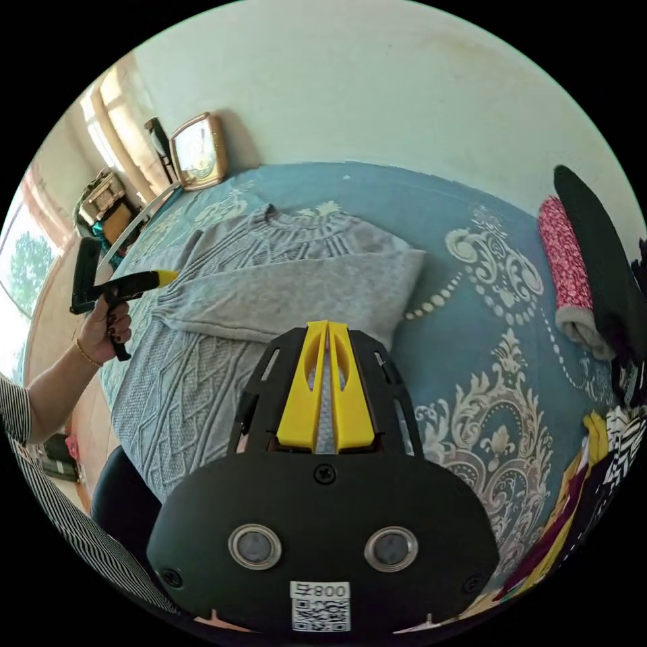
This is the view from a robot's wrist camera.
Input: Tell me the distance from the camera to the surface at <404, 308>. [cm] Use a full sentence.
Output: The surface at <404, 308> has a depth from the camera of 22.4cm.
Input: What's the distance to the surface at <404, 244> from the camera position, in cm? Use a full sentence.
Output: Along the camera's viewing axis, the surface at <404, 244> is 27.2cm out.
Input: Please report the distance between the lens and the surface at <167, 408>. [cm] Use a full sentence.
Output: The depth of the surface at <167, 408> is 21.5cm.
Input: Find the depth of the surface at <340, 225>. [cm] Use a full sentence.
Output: Along the camera's viewing axis, the surface at <340, 225> is 30.2cm out.
